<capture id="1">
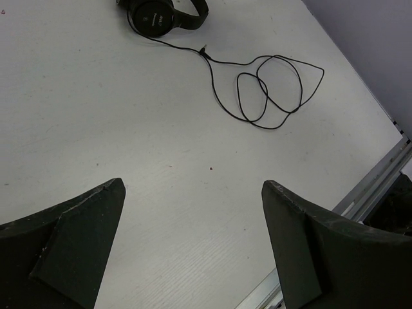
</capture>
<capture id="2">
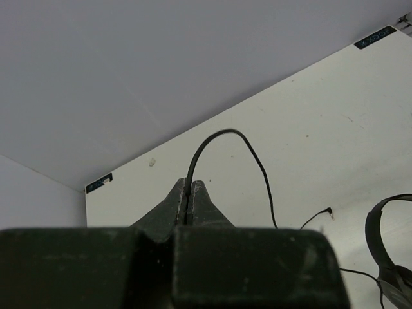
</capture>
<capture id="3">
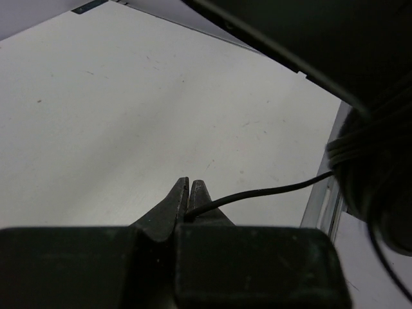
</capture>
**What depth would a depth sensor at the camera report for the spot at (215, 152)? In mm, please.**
around 412 mm

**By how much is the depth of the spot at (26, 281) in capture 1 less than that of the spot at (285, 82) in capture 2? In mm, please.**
709 mm

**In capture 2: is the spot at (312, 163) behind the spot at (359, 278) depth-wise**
yes

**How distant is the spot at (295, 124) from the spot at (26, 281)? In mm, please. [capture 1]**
around 484 mm

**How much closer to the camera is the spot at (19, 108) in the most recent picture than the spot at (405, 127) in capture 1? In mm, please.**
234 mm

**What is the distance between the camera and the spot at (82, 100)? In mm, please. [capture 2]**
around 642 mm

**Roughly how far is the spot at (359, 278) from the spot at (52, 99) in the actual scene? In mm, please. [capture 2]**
around 781 mm

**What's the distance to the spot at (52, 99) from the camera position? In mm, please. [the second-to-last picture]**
around 612 mm

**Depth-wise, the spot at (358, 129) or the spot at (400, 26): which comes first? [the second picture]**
the spot at (358, 129)

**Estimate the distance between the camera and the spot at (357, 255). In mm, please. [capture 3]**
around 329 mm

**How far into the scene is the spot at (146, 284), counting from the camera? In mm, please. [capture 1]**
around 289 mm

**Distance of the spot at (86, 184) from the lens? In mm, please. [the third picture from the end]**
around 302 mm

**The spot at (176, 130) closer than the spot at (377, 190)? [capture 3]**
no

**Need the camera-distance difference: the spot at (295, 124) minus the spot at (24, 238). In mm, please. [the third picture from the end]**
around 415 mm

